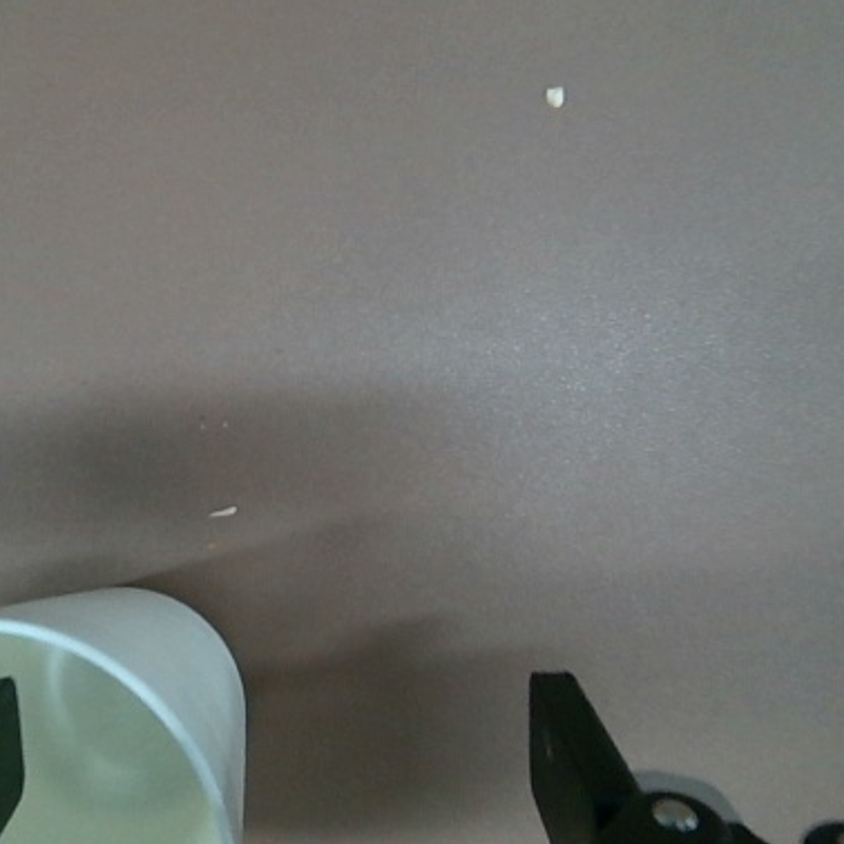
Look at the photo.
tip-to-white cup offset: left: 37 mm, down: 50 mm, forward: 34 mm
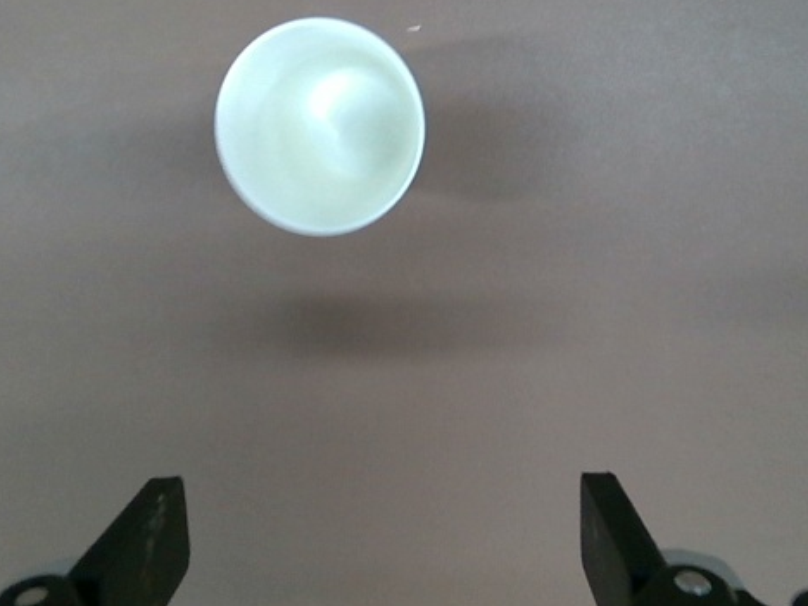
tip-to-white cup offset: left: 38 mm, up: 96 mm, forward: 169 mm
